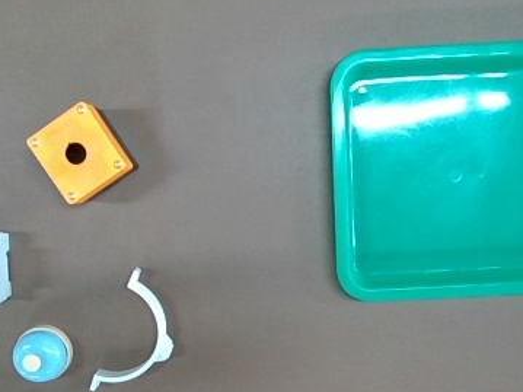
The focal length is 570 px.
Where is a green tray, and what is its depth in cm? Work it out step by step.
Pixel: (491, 161)
Opposite edges: (489, 42), (501, 293)
Size in pixels = sqrt((501 - 489)**2 + (293 - 42)**2) = 251 px
Actual size ~ 26.2 cm
Depth = focal length * actual size / size in pixels = 570 * 26.2 / 251 = 59.5 cm
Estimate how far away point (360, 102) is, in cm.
60.8
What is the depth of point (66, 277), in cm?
64.7
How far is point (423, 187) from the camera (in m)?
0.621
